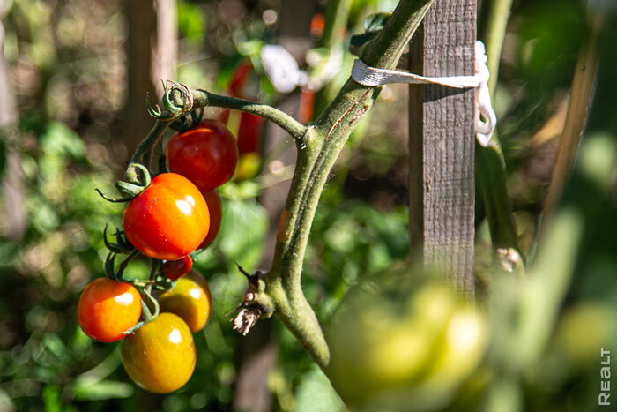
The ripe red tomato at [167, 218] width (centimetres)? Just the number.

3.1

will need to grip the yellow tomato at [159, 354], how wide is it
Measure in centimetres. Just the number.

3.0

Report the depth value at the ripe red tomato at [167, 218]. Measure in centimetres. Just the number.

30.5

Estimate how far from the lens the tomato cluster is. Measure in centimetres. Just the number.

31.2

